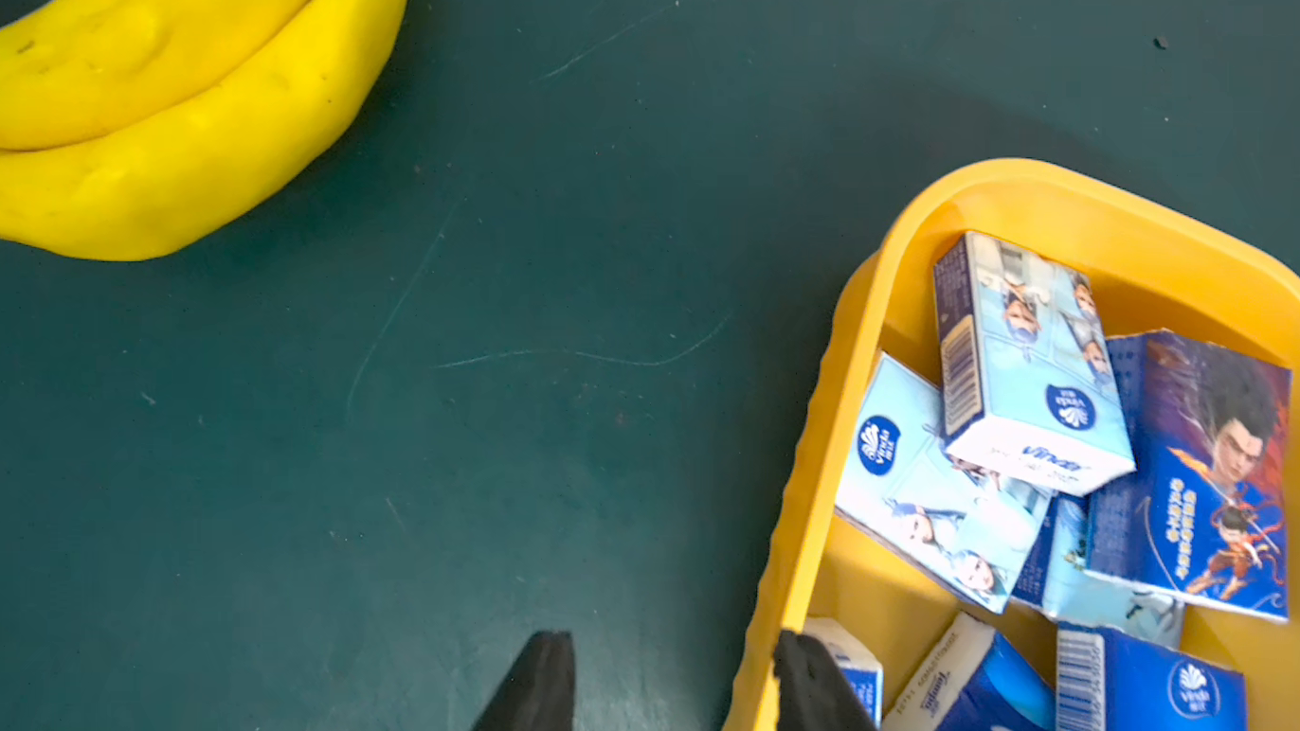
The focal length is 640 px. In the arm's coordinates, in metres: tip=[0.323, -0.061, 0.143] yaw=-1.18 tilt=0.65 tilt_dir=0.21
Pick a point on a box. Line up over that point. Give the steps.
Box: pixel (1046, 174)
Spot straight below the gripper: (628, 536)
Gap right in the picture: about 0.125 m
Gap up in the picture: about 0.107 m
Picture right, in the arm's axes = (cos(yaw), sin(yaw)) = (cos(-1.18), sin(-1.18)) = (0.381, -0.925)
Picture up, in the arm's axes = (-sin(yaw), cos(yaw)) = (0.925, 0.381)
Move = gap right * picture right + gap up * picture up = 0.125 * (0.381, -0.925) + 0.107 * (0.925, 0.381) = (0.147, -0.075) m
Goal = tip + move = (0.323, -0.061) + (0.147, -0.075) = (0.470, -0.136) m
Length of the move = sqrt(0.147^2 + (-0.075)^2) = 0.165 m
Already lined up (within 0.02 m)? 0.165 >= 0.02, so no
